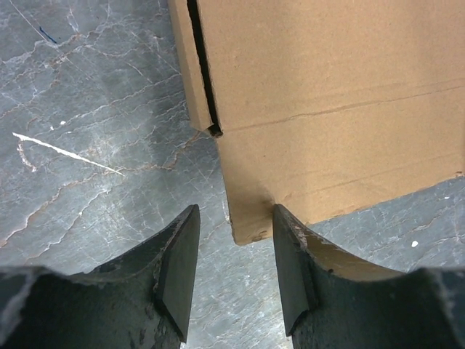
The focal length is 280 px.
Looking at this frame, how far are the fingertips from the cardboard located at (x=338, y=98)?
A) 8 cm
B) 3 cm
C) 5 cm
A) 8 cm
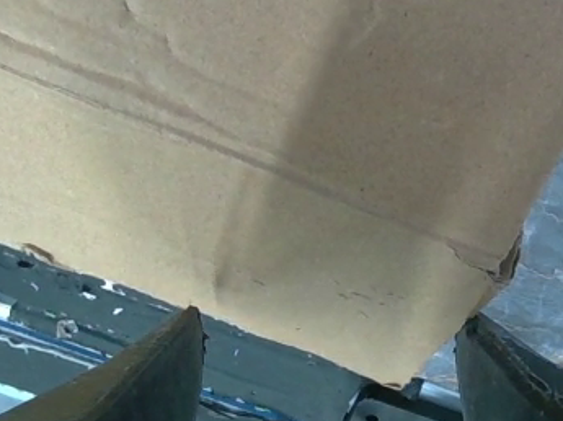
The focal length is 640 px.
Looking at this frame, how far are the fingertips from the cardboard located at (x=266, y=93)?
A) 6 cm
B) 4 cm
A) 6 cm
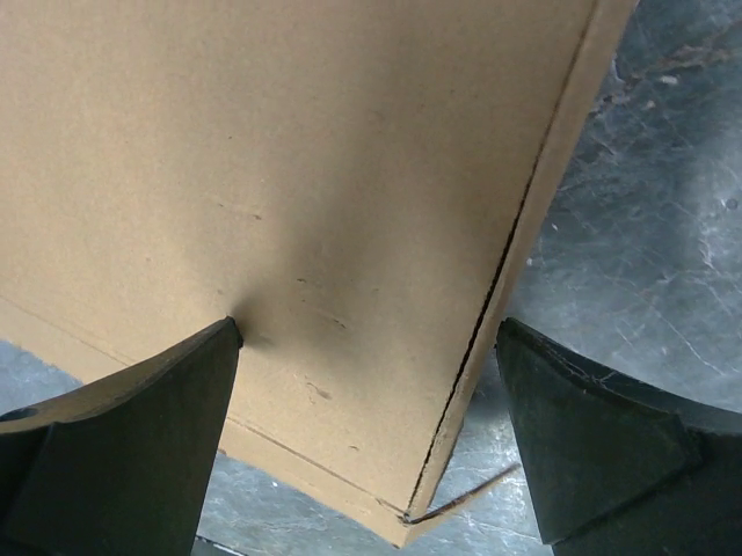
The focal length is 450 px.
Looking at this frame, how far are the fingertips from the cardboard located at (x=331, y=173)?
5 cm
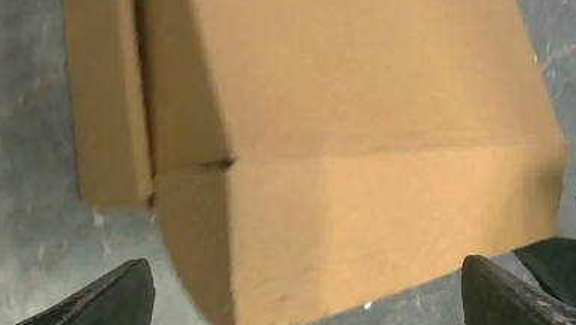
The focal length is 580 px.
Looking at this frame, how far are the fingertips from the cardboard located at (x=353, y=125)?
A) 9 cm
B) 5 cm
A) 9 cm
